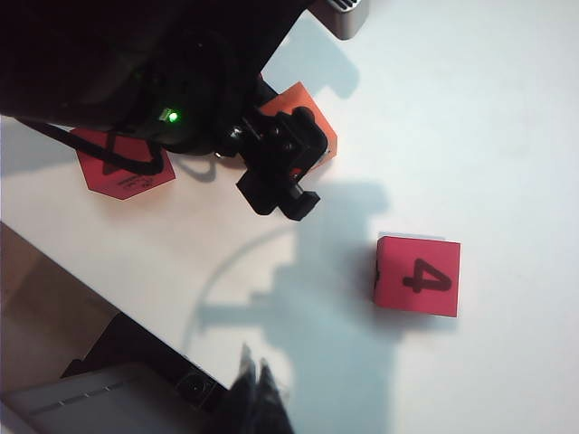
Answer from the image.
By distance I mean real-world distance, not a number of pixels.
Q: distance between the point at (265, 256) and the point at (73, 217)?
~17.2 cm.

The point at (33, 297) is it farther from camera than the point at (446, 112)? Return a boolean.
True

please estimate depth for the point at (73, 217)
~36.0 cm.

